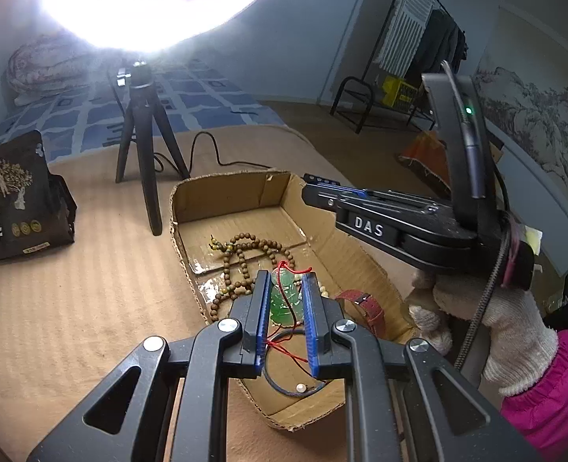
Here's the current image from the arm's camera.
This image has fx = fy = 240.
Judging by eye, the open cardboard box at (221, 193) is 0.291 m from the camera.
Of the spot at (112, 188) and the pearl at (301, 388), the one sitting further away is the spot at (112, 188).
The red strap watch at (367, 303) lies at roughly 0.206 m from the camera.
The straight-line distance between the spot at (274, 15) and the black tripod at (142, 146) is 1.600 m.
Of the two, the black tripod at (142, 146) and the spot at (487, 146), the one nearest the camera is the spot at (487, 146).
